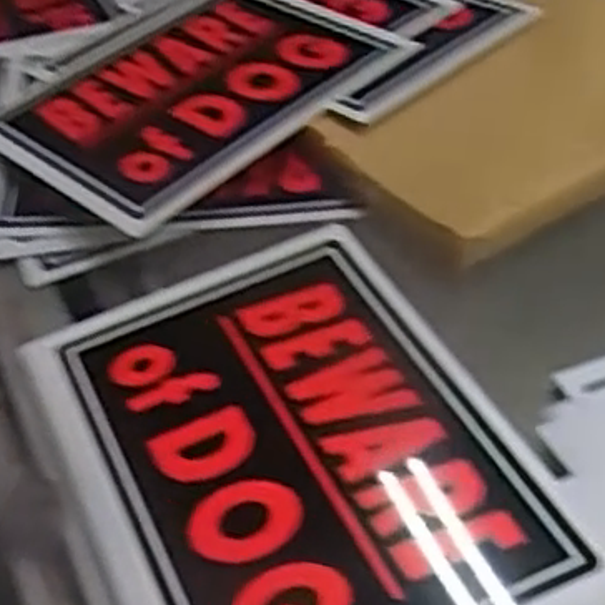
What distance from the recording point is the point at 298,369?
74.3 cm

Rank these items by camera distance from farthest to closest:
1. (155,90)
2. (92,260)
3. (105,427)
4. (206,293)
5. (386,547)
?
(155,90), (92,260), (206,293), (105,427), (386,547)

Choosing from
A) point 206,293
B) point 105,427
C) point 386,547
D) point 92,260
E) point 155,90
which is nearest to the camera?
point 386,547

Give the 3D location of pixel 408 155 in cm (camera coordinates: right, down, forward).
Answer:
(9.9, -14.0, 103.3)

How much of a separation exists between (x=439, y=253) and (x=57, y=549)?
0.38 metres

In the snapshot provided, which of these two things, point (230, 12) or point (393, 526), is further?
point (230, 12)

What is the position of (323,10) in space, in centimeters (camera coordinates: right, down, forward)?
(2.0, -28.9, 107.2)

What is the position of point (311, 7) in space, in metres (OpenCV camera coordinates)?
(0.009, -0.297, 1.088)

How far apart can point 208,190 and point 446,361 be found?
0.29 m

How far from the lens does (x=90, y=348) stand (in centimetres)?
76.7

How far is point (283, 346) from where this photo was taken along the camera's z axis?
745mm

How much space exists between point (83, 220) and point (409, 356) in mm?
320

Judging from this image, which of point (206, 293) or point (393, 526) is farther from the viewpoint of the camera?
point (206, 293)

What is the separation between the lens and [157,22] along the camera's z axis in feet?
3.63

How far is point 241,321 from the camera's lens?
2.565 feet

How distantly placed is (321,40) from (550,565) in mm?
575

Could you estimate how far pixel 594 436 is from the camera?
741mm

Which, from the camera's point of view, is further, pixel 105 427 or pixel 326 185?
pixel 326 185

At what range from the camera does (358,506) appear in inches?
25.71

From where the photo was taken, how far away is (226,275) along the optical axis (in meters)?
0.80

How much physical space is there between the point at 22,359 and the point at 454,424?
1.026 ft

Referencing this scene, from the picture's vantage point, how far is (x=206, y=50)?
1061 millimetres

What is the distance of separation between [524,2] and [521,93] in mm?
95
